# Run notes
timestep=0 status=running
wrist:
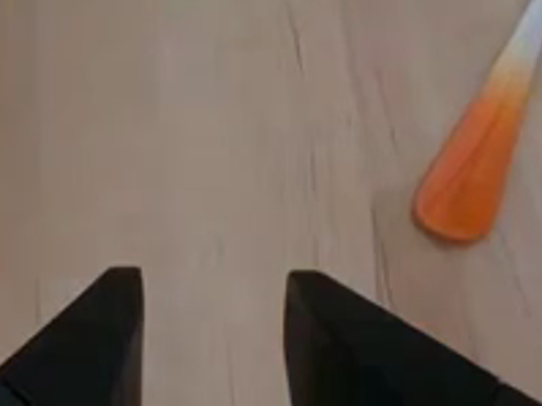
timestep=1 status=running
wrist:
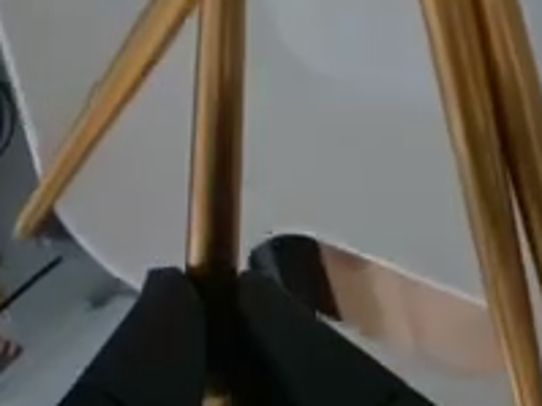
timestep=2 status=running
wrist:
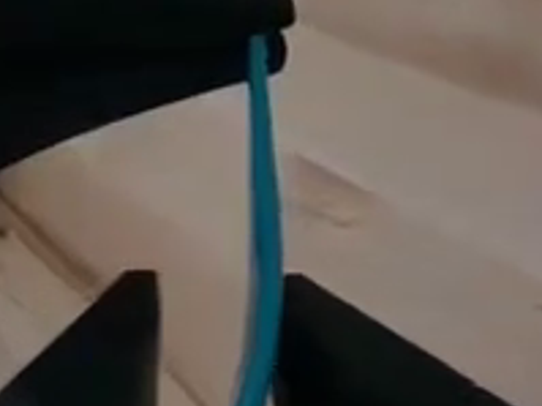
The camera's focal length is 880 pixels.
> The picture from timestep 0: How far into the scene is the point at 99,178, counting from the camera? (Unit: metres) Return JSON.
{"estimate_m": 0.250}
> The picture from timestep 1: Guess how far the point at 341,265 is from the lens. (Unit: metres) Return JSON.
{"estimate_m": 0.191}
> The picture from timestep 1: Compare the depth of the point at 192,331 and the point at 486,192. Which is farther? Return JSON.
{"estimate": "point at 486,192"}
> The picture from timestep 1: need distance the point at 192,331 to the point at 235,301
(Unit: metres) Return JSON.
{"estimate_m": 0.011}
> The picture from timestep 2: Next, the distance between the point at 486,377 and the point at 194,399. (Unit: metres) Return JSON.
{"estimate_m": 0.110}
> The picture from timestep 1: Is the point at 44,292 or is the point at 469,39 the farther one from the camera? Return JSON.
{"estimate": "point at 44,292"}
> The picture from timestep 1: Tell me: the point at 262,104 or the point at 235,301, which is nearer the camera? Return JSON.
{"estimate": "point at 235,301"}
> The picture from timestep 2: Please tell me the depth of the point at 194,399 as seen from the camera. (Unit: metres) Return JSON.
{"estimate_m": 0.312}
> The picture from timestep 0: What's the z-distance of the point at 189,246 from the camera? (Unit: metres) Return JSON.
{"estimate_m": 0.242}
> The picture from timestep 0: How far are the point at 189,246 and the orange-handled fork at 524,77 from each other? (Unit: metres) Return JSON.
{"estimate_m": 0.104}
